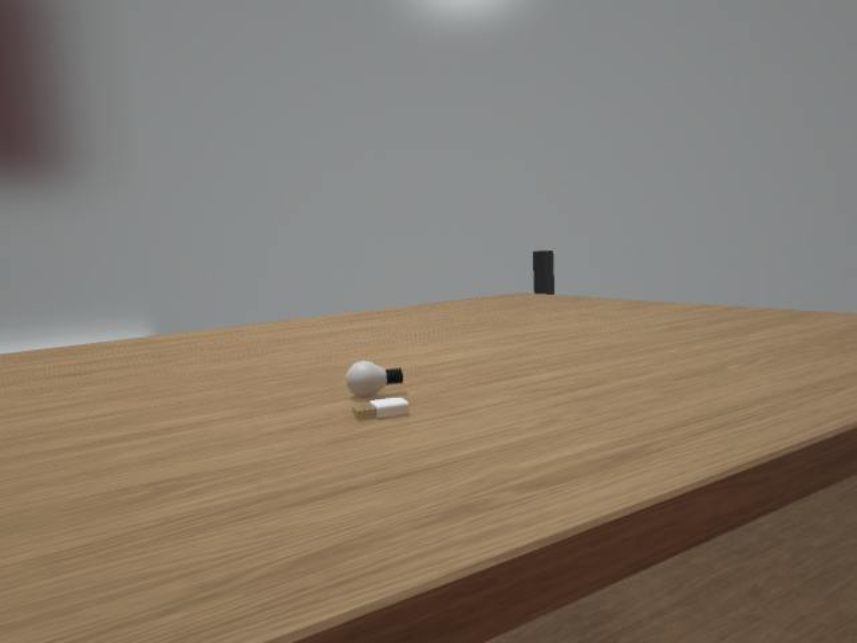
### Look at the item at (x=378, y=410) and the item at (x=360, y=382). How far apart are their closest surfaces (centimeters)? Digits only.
3.5

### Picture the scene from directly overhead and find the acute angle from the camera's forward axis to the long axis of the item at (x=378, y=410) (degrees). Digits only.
71

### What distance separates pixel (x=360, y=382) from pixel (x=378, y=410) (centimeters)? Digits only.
5.5

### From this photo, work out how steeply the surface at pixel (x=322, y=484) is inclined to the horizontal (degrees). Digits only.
0

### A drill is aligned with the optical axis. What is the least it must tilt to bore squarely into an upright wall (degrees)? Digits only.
7

